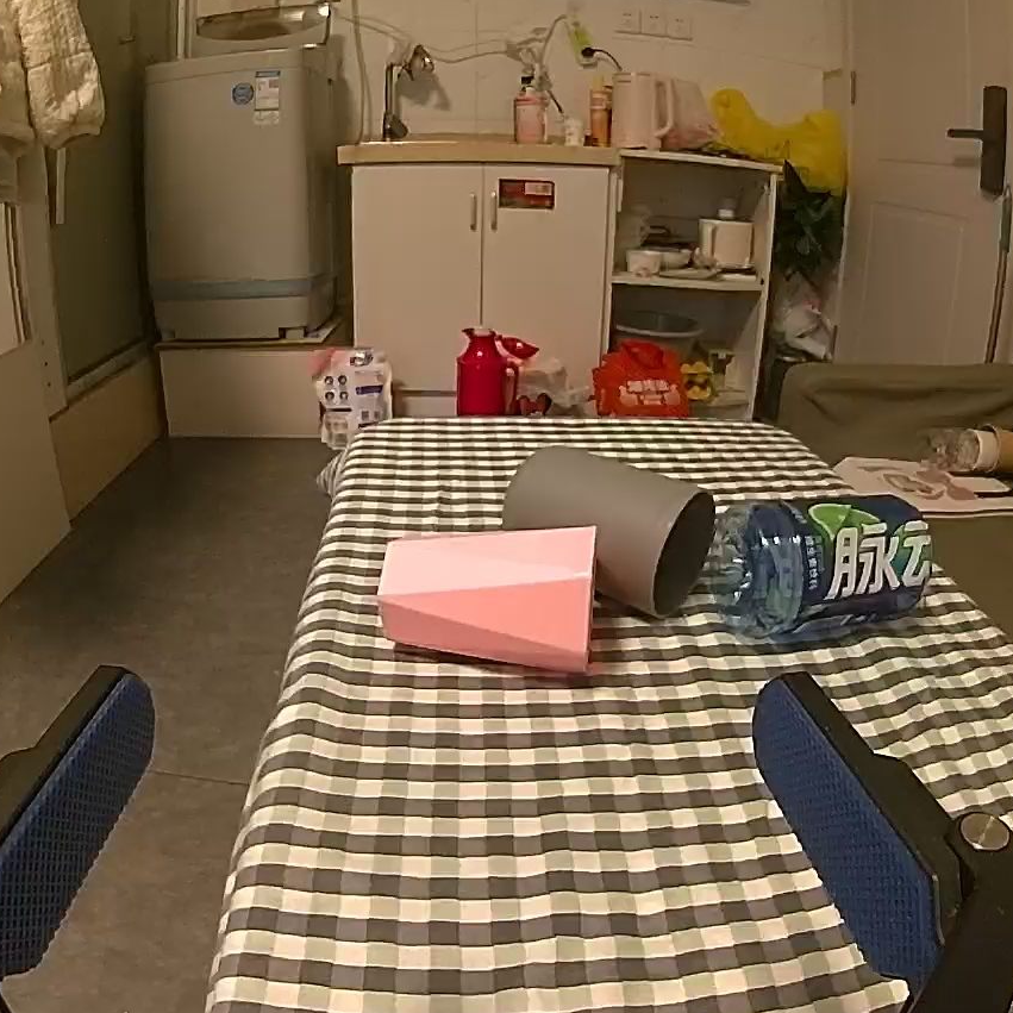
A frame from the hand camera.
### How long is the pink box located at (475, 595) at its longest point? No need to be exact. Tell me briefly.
Around 9 cm, longest side.

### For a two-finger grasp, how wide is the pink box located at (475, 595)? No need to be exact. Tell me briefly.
roughly 6 cm

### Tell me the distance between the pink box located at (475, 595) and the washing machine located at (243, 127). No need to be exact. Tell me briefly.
Estimated: 177 cm.

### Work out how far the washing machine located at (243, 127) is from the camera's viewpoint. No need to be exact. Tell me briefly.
Depth: 171 cm.

